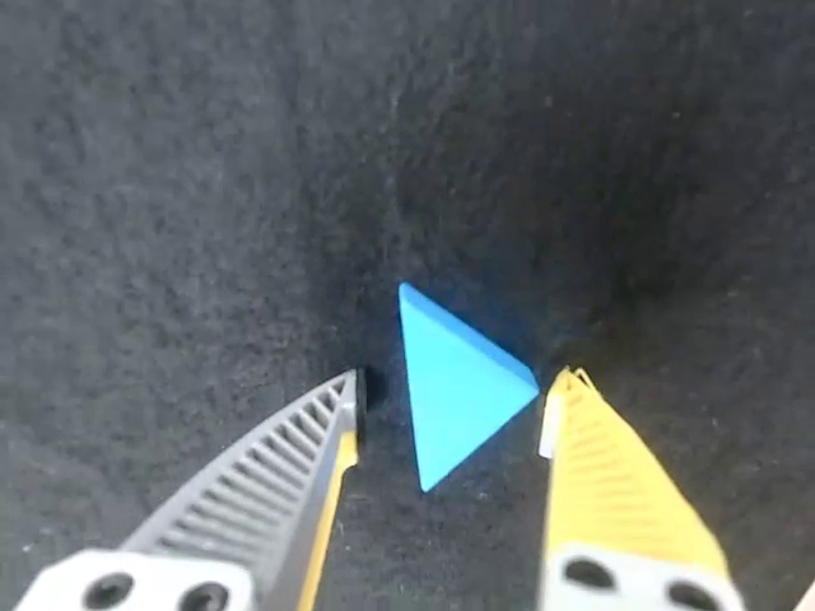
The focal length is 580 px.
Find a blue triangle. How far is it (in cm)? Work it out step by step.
Location: (467, 387)
Edge pixels: (409, 387), (531, 373)
Size in the image = √((531 - 409)² + (387 - 373)²) = 123 px
Physical size ≈ 2.3 cm
Distance from the camera = focal length × physical size / size in the image = 580 × 2.3 / 123 = 10.8 cm
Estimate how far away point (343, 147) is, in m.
0.09
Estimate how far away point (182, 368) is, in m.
0.11
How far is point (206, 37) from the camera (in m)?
0.08
